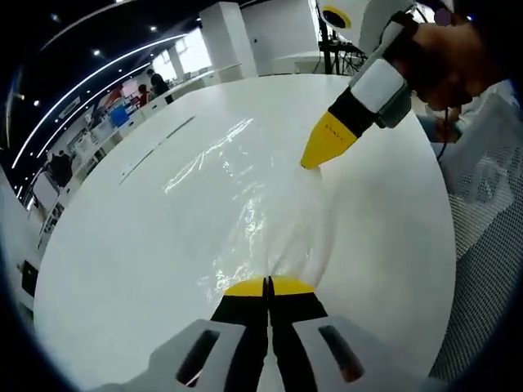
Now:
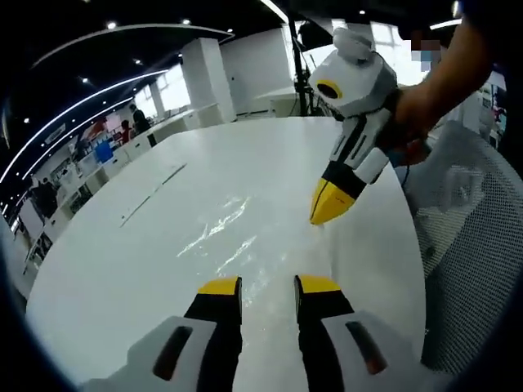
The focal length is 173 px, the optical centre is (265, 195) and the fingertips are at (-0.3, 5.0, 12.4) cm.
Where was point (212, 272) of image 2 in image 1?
[205, 227]
